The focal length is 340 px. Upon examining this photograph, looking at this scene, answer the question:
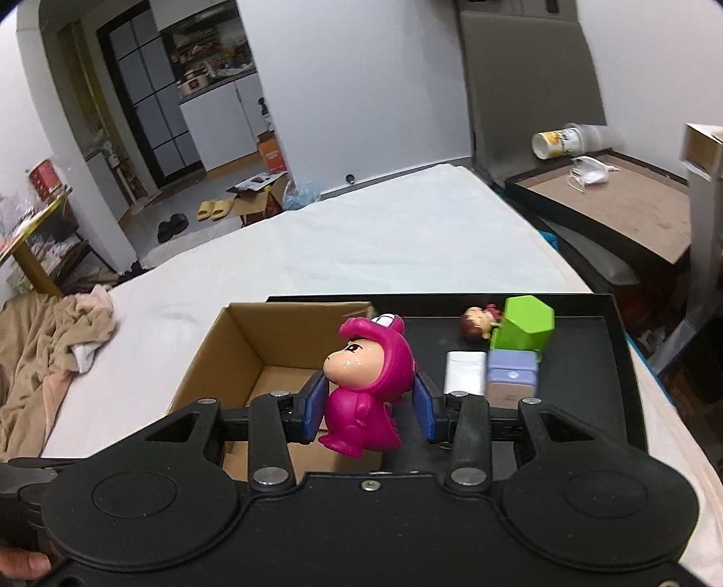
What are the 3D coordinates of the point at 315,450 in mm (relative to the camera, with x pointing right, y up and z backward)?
(-49, -132, -270)

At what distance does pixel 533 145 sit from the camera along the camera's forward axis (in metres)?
0.635

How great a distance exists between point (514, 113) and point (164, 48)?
9.956 ft

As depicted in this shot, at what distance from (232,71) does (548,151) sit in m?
2.402

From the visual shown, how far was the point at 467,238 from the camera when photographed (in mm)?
454

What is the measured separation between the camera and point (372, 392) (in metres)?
0.121

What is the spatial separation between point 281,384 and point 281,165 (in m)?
1.929

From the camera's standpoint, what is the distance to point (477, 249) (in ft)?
1.421

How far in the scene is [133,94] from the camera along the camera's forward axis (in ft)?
6.769

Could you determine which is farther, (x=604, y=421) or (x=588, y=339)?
(x=588, y=339)

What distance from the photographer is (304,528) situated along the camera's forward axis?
0.144 ft

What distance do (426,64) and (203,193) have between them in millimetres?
1784

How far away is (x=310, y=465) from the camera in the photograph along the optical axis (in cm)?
25.9

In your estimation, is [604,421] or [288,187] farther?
[288,187]

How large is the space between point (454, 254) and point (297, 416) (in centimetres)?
37.9

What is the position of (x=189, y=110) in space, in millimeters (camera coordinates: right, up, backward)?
(-1371, 1422, -1974)

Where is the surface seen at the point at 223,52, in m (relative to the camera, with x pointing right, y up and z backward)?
(-1.214, 2.030, -2.006)

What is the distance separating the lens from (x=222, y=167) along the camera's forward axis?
2.357 metres

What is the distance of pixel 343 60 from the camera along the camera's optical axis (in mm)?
1147

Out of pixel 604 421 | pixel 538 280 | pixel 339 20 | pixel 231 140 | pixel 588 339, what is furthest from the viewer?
pixel 231 140

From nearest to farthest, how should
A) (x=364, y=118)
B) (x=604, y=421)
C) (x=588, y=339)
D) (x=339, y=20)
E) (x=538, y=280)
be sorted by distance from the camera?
(x=604, y=421)
(x=588, y=339)
(x=538, y=280)
(x=339, y=20)
(x=364, y=118)

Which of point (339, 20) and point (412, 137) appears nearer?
point (339, 20)

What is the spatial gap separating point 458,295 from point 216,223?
173.7cm
